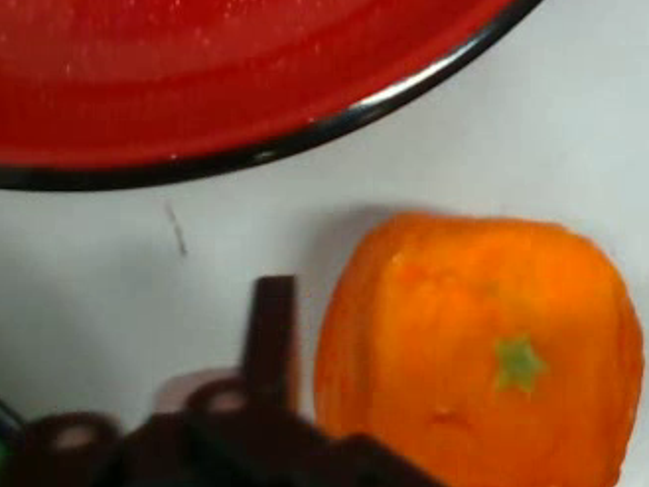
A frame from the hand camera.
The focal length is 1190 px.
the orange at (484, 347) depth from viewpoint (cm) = 21.2
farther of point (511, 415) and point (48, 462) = point (511, 415)
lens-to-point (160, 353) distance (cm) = 25.1
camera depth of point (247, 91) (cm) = 24.0
